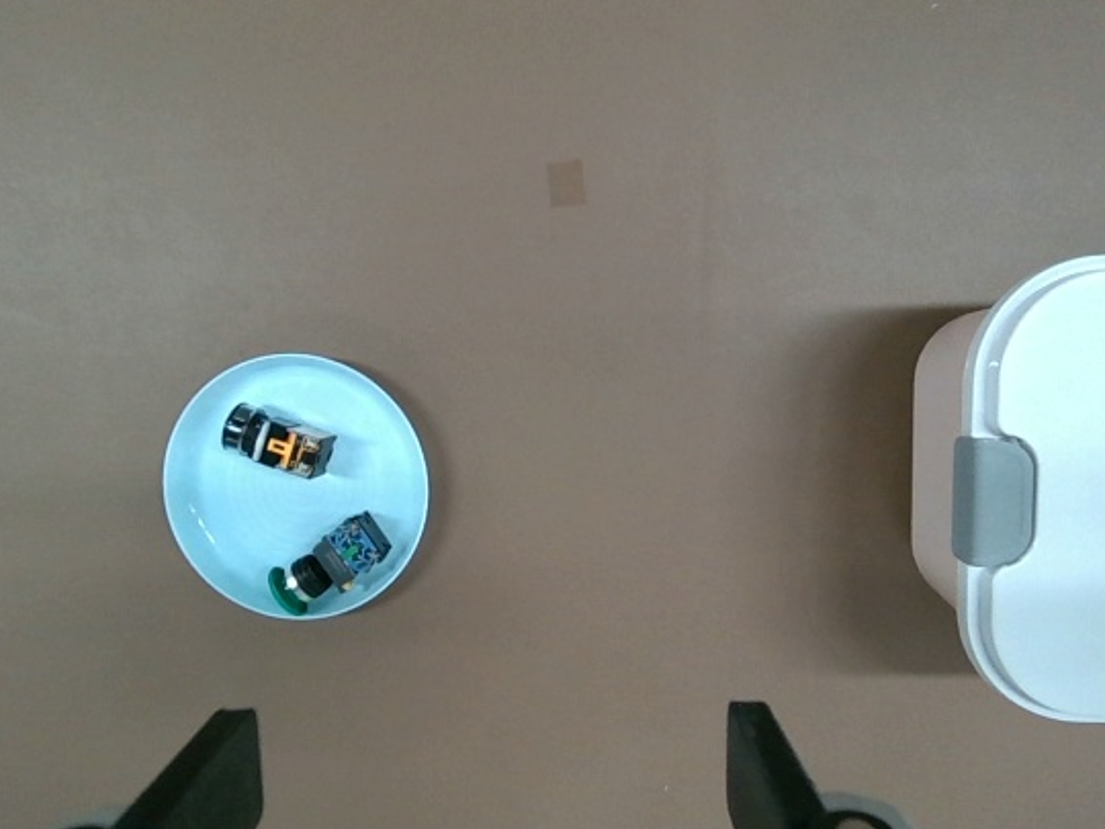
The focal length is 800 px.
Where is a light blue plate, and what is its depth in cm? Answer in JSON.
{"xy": [244, 518], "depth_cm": 56.6}
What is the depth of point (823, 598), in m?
0.55
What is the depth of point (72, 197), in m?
0.55
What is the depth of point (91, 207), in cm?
55.2
